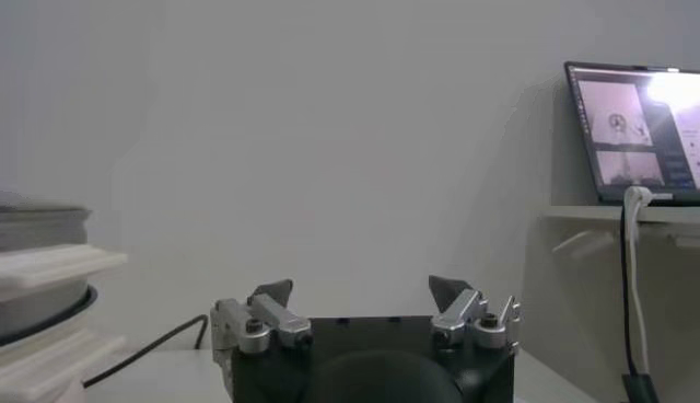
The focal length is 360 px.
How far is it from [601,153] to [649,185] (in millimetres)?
88

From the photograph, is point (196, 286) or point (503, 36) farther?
point (503, 36)

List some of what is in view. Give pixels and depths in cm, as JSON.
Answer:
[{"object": "laptop", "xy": [634, 130], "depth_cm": 59.4}]

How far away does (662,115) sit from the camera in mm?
611

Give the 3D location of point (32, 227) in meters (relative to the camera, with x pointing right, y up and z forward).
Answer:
(-0.200, -0.012, 0.223)

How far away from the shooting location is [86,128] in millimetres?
526

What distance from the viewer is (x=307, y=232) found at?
1.910 ft

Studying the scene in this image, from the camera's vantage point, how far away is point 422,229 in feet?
2.015

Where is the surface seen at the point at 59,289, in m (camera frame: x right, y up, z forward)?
(-0.203, -0.056, 0.247)

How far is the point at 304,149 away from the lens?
22.78 inches

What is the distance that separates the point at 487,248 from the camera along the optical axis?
2.078ft

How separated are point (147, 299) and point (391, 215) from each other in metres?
0.404

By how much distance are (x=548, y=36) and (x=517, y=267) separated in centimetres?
42.1

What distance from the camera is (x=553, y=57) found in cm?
64.9

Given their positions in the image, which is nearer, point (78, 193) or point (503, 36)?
point (78, 193)

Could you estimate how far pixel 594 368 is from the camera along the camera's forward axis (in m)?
0.667

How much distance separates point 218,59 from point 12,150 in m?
0.318

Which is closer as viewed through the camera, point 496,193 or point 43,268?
point 43,268
